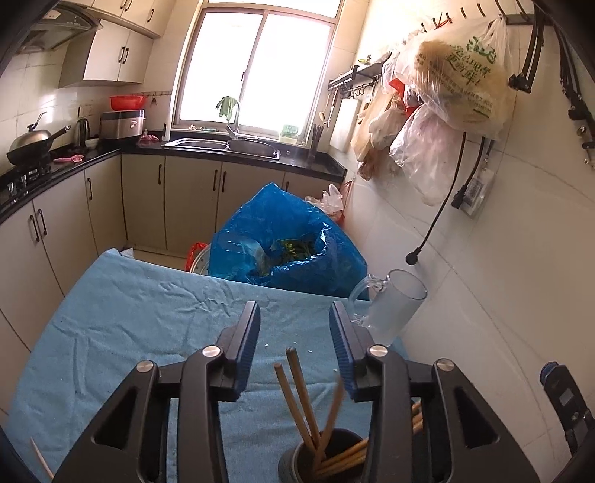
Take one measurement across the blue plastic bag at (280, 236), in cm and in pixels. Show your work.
Real span ≈ 40.7 cm
Edges: (223, 227), (357, 249)
Apparent span = √((357 − 223)² + (249 − 227)²) = 136 px
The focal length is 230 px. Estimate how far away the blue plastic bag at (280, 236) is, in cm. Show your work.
Depth = focal length × real span ÷ apparent span = 230 × 40.7 ÷ 136 = 68.8 cm
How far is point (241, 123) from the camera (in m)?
1.64
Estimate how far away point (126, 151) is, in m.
1.06
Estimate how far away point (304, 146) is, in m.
1.68
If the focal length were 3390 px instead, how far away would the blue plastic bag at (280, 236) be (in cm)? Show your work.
Depth = focal length × real span ÷ apparent span = 3390 × 40.7 ÷ 136 = 1014.5 cm
